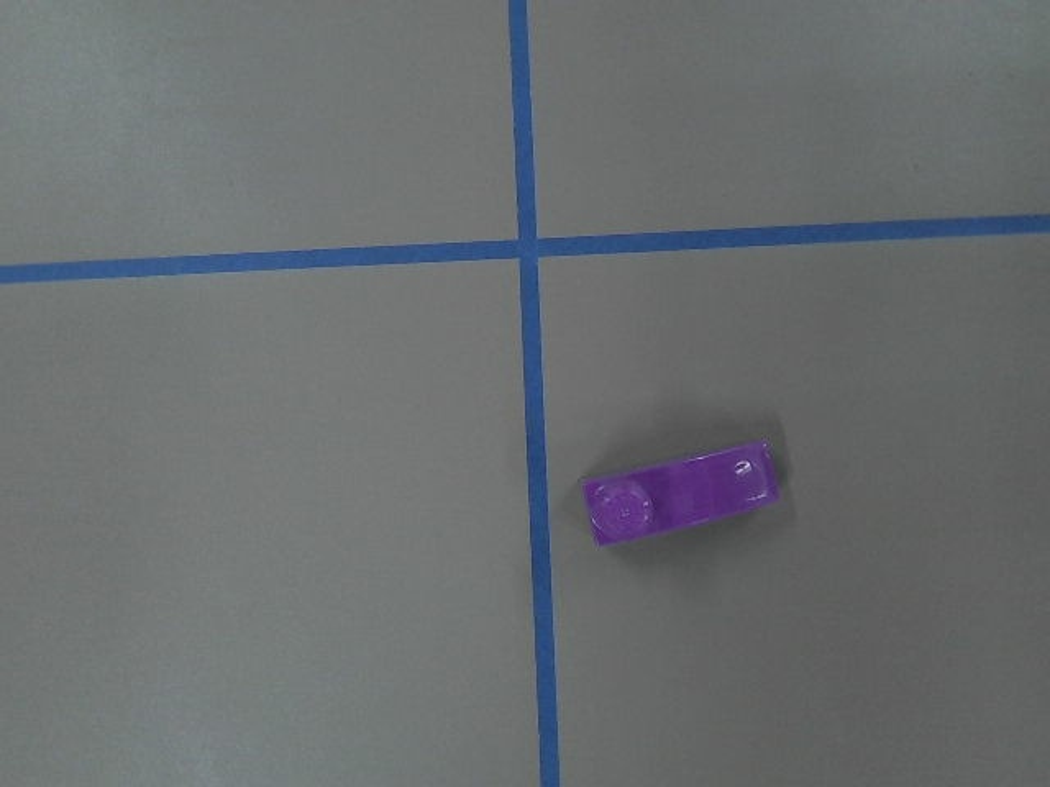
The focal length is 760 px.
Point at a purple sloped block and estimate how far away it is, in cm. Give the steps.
Location: (681, 494)
Edges: (675, 460), (690, 527)
Span in the image = sqrt((690 - 675)**2 + (527 - 460)**2) = 69 px
True span ~ 3.1 cm
Distance from the camera = focal length * true span / span in the image = 760 * 3.1 / 69 = 34.1 cm
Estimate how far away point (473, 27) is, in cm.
40.4
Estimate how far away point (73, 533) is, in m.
0.395
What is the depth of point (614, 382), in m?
0.392
